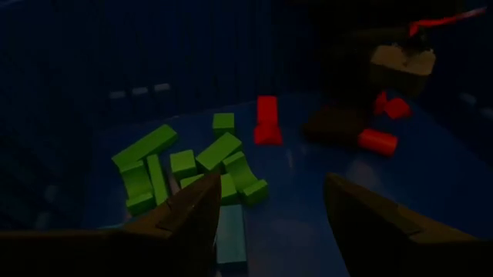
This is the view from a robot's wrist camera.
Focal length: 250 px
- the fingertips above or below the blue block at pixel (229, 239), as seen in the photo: above
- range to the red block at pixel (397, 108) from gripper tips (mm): 376
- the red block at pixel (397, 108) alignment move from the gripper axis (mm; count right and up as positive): [234, -38]
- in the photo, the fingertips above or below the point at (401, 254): above
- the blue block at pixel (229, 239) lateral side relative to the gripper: left
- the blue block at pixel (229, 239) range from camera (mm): 249
